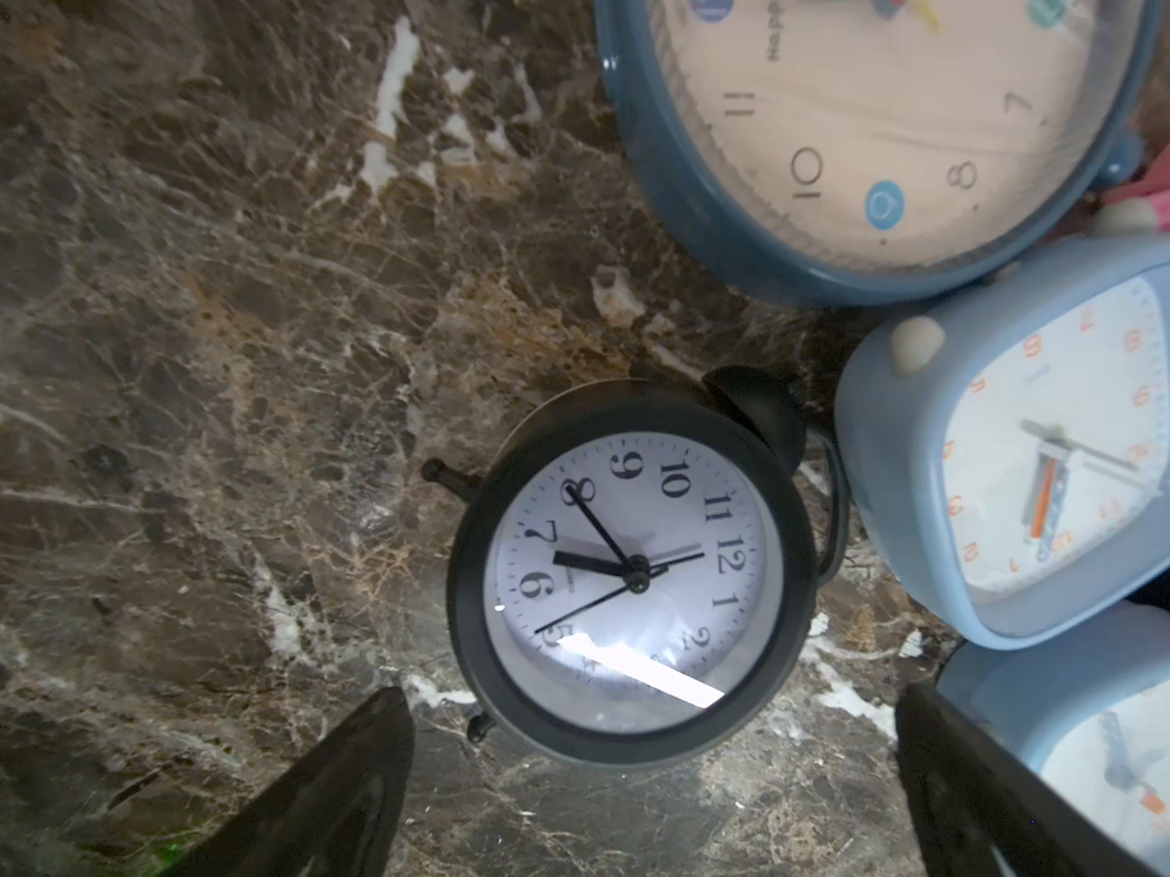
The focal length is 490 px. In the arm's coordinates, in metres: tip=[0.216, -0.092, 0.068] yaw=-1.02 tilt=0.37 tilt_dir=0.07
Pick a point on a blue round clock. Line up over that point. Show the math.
Blue round clock: at (860, 147)
Where the gripper would land: (634, 644)
Error right in the image ≈ 0.054 m
Error up in the image ≈ 0.110 m
Image right, in the arm's axes = (cos(yaw), sin(yaw)) = (cos(-1.02), sin(-1.02)) = (0.523, -0.852)
Image up, in the arm's axes = (-sin(yaw), cos(yaw)) = (0.852, 0.523)
Move = error right × image right + error up × image up = 0.054 × (0.523, -0.852) + 0.110 × (0.852, 0.523) = (0.122, 0.012) m
New position = tip + move = (0.216, -0.092) + (0.122, 0.012) = (0.338, -0.080) m
Length of the move = √(0.122² + 0.012²) = 0.123 m
Lined up before moving (within 0.02 m)? 0.123 ≥ 0.02, so no
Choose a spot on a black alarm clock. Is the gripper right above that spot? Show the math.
Black alarm clock: at (636, 571)
Where the gripper would land: (634, 644)
Error right in the image ≈ 0.001 m
Error up in the image ≈ 0.017 m
Image right, in the arm's axes = (cos(yaw), sin(yaw)) = (cos(-1.02), sin(-1.02)) = (0.523, -0.852)
Image up, in the arm's axes = (-sin(yaw), cos(yaw)) = (0.852, 0.523)
Move = error right × image right + error up × image up = 0.001 × (0.523, -0.852) + 0.017 × (0.852, 0.523) = (0.015, 0.008) m
New position = tip + move = (0.216, -0.092) + (0.015, 0.008) = (0.231, -0.084) m
Length of the move = √(0.015² + 0.008²) = 0.017 m
Lined up (within 0.02 m)? 0.017 < 0.02, so yes
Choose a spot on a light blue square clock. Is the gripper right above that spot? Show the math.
Light blue square clock: at (1035, 412)
Where the gripper would land: (634, 644)
Error right in the image ≈ 0.105 m
Error up in the image ≈ 0.051 m
Image right, in the arm's axes = (cos(yaw), sin(yaw)) = (cos(-1.02), sin(-1.02)) = (0.523, -0.852)
Image up, in the arm's axes = (-sin(yaw), cos(yaw)) = (0.852, 0.523)
Move = error right × image right + error up × image up = 0.105 × (0.523, -0.852) + 0.051 × (0.852, 0.523) = (0.098, -0.063) m
New position = tip + move = (0.216, -0.092) + (0.098, -0.063) = (0.314, -0.155) m
Length of the move = √(0.098² + (-0.063)²) = 0.117 m
Lined up (within 0.02 m)? 0.117 ≥ 0.02, so no
